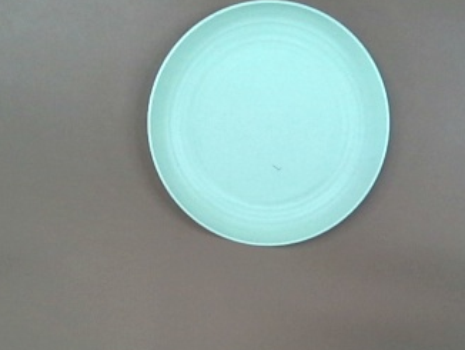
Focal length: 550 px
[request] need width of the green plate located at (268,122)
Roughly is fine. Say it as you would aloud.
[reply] Twenty-three centimetres
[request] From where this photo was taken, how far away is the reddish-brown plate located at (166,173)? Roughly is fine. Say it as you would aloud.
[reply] No reddish-brown plate in this image
